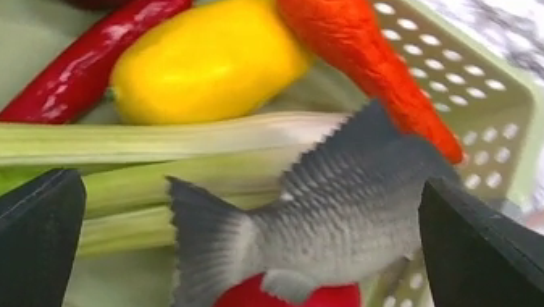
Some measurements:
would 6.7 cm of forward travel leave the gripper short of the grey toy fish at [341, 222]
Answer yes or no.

no

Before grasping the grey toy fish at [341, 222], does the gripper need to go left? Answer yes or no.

no

